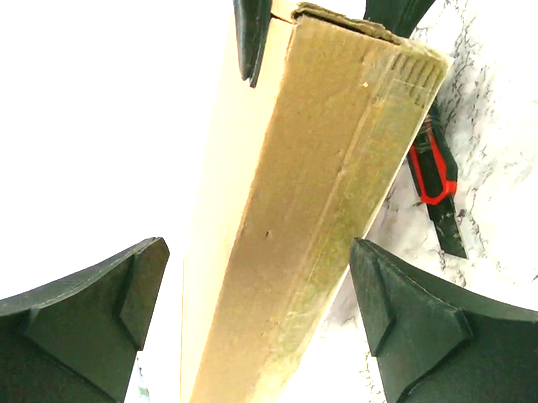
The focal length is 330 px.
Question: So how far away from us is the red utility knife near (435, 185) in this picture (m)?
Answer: 0.257 m

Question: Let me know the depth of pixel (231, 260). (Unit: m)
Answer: 0.147 m

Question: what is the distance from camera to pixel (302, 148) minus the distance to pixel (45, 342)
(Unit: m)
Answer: 0.052 m

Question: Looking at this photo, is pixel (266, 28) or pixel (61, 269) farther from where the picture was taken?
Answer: Pixel (61, 269)

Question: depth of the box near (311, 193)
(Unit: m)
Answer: 0.134 m

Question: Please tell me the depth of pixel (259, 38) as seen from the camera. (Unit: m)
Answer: 0.137 m

